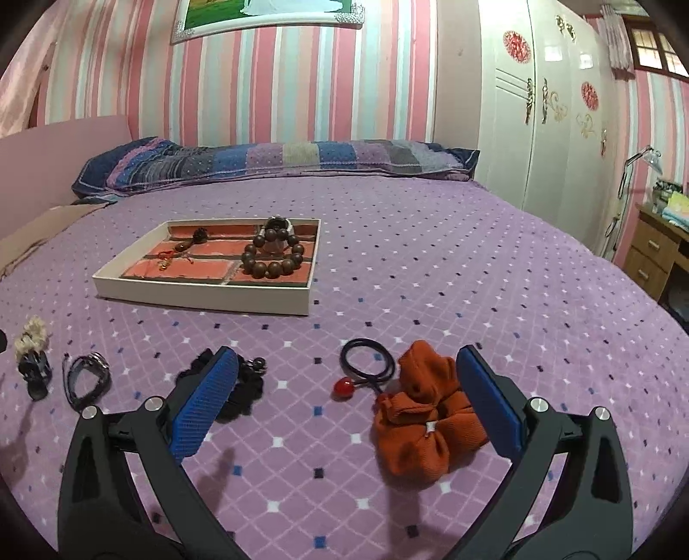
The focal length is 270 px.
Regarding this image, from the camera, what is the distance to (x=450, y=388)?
0.158m

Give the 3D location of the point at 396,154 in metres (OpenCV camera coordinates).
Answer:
(0.260, -0.590, 1.207)

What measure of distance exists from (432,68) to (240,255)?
1933 mm

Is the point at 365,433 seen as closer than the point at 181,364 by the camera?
Yes

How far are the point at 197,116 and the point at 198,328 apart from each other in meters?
1.860

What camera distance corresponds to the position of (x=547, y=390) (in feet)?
0.577

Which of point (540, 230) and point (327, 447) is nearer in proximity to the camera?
point (327, 447)

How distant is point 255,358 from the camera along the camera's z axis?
22.3 cm

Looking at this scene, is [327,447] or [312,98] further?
[312,98]

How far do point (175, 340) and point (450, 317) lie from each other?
0.993ft

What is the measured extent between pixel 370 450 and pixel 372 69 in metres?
1.972

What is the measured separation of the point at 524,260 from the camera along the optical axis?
17.08 inches

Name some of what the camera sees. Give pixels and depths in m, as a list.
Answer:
- orange scrunchie [424, 427]: 0.143 m
- bedspread [431, 259]: 0.427 m
- jewelry tray [207, 297]: 0.273 m

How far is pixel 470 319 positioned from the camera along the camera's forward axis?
0.281 metres

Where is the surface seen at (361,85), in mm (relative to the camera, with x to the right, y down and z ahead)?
(117, -1267, 1466)

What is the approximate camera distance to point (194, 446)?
6.2cm

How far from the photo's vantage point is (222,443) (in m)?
0.146

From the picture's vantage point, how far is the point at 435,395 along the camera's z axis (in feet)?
0.468
